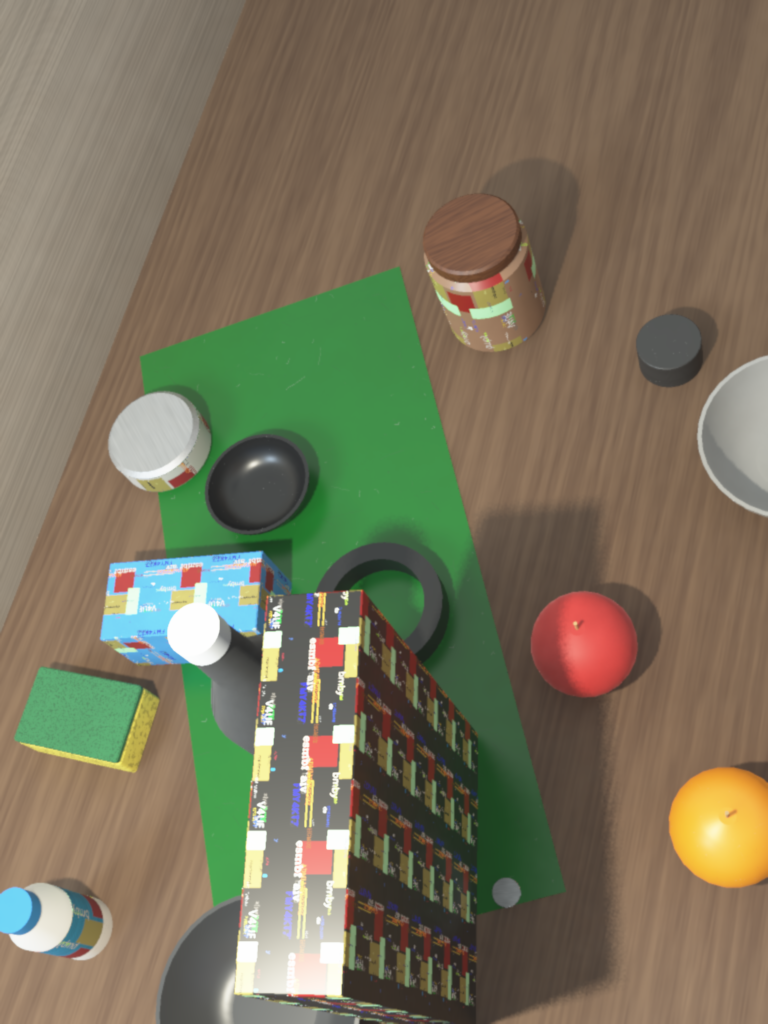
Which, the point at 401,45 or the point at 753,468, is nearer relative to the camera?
the point at 753,468

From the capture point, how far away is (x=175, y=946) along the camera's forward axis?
34.41 inches

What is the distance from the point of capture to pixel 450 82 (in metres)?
1.19

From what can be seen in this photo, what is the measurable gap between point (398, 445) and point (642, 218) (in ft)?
0.95

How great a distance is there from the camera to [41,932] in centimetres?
86.0

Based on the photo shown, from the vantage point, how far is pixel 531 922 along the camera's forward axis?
856mm

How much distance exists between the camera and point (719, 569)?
3.029ft

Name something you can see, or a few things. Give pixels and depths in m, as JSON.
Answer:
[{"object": "box", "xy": [358, 824], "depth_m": 0.618}, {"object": "sponge", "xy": [87, 718], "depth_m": 0.973}]

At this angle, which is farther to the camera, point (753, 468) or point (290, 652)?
point (753, 468)

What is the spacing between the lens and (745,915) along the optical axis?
82.1 centimetres

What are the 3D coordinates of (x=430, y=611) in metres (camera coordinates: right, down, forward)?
(0.035, 0.075, 0.944)

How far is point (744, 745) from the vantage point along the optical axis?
34.11 inches

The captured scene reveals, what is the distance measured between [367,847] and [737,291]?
59.9 cm

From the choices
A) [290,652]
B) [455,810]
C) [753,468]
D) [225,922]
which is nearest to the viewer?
[290,652]

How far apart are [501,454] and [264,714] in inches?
16.91

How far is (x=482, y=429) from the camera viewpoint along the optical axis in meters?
1.03

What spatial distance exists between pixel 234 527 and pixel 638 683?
351mm

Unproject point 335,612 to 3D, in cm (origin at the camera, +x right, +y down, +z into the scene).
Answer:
(-2.5, 5.3, 65.5)
